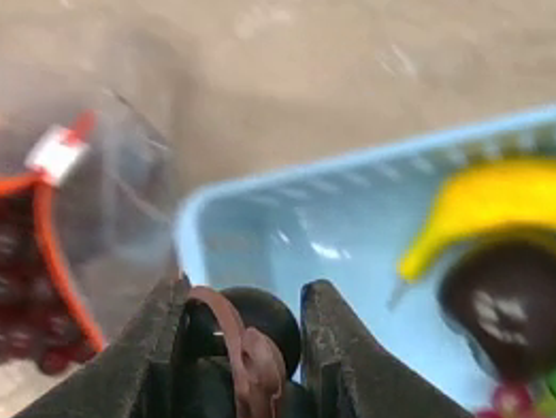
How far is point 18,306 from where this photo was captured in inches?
13.66

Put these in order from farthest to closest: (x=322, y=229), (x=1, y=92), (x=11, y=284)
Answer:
(x=1, y=92) > (x=322, y=229) > (x=11, y=284)

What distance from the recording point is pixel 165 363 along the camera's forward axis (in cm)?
10.3

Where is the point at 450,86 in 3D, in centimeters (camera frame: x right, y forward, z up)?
(8.3, 40.7, 5.9)

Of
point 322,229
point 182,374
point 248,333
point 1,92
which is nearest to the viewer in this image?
point 182,374

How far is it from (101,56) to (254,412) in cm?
38.2

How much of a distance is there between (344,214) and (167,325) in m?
0.303

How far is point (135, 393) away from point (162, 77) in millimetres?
369

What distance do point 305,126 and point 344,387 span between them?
0.336m

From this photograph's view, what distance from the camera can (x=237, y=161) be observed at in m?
0.436

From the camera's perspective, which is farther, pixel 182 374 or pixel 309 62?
pixel 309 62

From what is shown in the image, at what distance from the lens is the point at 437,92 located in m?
0.408

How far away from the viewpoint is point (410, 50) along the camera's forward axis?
0.412 metres

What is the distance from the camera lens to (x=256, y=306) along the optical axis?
131 millimetres

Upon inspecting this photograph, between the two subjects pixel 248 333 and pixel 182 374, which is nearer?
pixel 182 374

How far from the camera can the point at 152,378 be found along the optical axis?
9.9 cm

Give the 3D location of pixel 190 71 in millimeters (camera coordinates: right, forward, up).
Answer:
(-47, 443, 73)

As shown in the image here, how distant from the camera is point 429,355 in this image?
40.4 centimetres

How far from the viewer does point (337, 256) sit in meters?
0.417

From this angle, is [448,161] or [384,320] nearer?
[448,161]

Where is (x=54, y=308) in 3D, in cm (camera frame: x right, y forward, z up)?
(-9.3, 34.3, -4.1)

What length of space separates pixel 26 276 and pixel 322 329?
0.249 metres

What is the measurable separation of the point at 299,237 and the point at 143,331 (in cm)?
31.1
